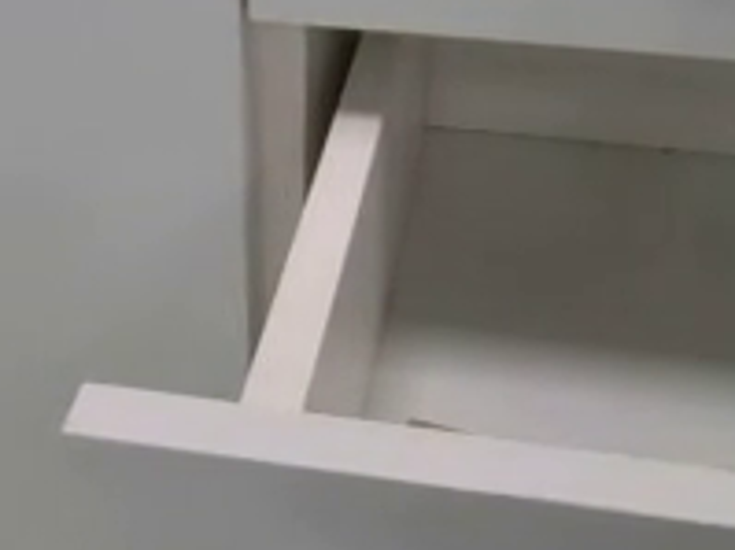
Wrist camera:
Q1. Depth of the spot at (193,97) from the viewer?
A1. 44.8 centimeters.

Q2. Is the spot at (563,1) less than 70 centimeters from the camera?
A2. Yes.

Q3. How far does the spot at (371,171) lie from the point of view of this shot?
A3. 43.4 centimeters.

